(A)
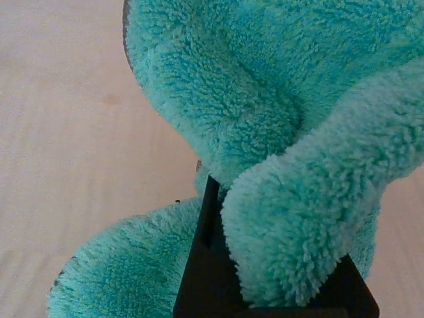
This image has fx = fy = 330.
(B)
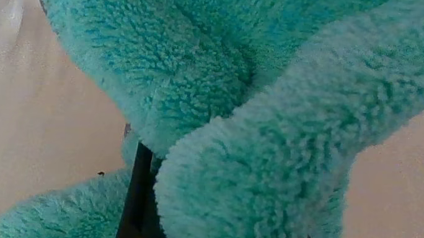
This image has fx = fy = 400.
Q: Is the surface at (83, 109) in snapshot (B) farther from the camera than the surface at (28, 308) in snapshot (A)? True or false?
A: True.
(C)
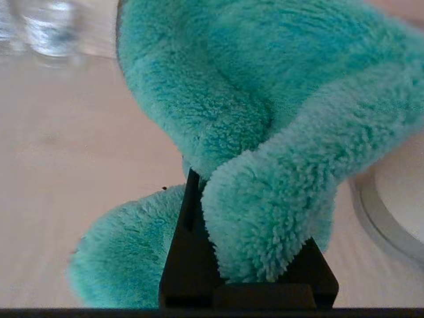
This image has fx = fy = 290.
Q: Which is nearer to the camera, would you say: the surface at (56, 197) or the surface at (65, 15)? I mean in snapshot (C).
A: The surface at (56, 197).
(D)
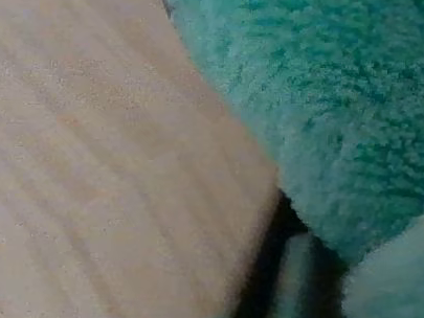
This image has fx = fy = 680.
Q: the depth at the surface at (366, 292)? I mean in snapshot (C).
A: ~13 inches.
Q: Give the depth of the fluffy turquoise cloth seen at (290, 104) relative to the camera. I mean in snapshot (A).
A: ~4 inches.
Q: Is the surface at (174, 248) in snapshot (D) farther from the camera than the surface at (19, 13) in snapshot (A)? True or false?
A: False.
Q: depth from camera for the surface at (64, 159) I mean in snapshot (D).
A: ~8 inches.
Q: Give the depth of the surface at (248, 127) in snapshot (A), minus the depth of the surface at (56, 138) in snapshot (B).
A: -5 inches.
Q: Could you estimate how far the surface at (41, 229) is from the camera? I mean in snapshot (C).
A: ~12 inches.
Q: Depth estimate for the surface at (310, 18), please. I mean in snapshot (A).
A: ~4 inches.
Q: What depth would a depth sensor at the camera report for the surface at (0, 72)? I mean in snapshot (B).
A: ~9 inches.
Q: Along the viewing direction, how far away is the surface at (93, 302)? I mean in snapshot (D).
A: ~8 inches.
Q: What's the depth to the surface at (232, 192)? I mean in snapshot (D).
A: ~8 inches.
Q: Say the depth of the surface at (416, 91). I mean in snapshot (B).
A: ~3 inches.
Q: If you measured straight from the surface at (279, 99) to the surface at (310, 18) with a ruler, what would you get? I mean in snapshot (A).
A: ~1 inch.
